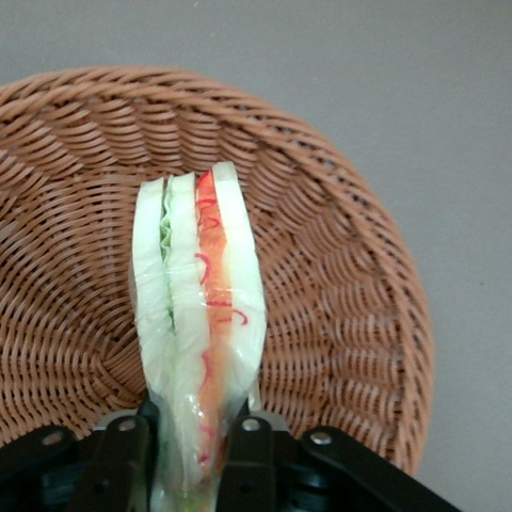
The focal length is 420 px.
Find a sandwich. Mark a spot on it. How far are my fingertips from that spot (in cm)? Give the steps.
Where the fingertips would meet: pixel (201, 394), depth ≈ 16.3 cm
Sandwich: pixel (197, 320), depth ≈ 14.3 cm
Forward = object depth - fingertip depth = 14.3 - 16.3 = -2.0 cm
Right of the fingertips ≈ 0.0 cm
Down from the fingertips ≈ -3.2 cm
Distance = √(forward² + right² + down²) = √((-2.0)² + 0.0² + (-3.2)²) = 3.8 cm
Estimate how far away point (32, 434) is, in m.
0.109
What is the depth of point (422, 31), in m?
0.251
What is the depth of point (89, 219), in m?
0.227
